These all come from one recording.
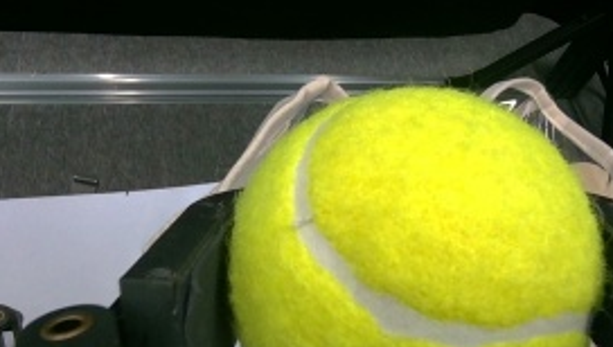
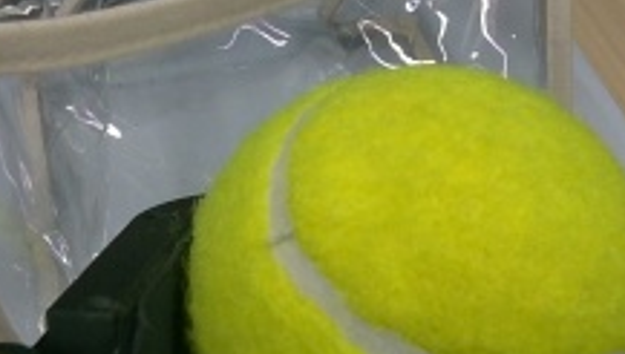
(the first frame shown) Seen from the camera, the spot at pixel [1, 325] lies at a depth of 0.232 meters.
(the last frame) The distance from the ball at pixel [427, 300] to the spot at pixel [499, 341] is 0.009 meters.
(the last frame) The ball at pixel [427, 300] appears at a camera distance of 0.064 meters.
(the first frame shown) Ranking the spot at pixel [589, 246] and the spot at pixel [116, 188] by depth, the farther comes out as the spot at pixel [116, 188].
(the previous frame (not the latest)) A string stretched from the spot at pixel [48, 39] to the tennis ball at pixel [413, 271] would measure 1.465 meters.
